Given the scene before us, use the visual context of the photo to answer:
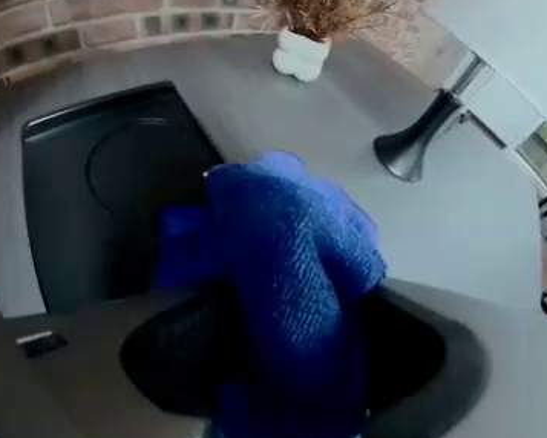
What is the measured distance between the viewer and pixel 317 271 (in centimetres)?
7.9

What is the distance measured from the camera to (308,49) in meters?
0.310

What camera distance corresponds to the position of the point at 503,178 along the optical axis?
41.7 cm

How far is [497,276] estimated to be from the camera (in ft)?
0.894

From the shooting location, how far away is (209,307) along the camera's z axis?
7.9 centimetres

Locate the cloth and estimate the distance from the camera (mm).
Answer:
(285, 254), 78 mm

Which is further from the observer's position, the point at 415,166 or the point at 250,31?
the point at 250,31

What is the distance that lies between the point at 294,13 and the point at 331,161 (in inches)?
9.83

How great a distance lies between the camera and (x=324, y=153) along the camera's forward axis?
30.3 cm

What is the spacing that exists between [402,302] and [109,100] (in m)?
0.231

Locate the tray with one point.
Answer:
(106, 178)

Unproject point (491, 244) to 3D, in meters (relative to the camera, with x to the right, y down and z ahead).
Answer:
(0.357, 0.064, 0.300)

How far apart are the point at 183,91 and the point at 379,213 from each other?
1.061ft

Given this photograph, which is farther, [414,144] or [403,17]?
[403,17]

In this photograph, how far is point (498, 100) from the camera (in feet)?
5.824

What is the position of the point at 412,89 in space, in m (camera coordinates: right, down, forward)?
(0.389, -0.345, 0.503)

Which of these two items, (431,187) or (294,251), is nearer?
(294,251)

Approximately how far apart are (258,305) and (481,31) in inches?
10.09

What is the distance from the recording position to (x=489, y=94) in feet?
5.991
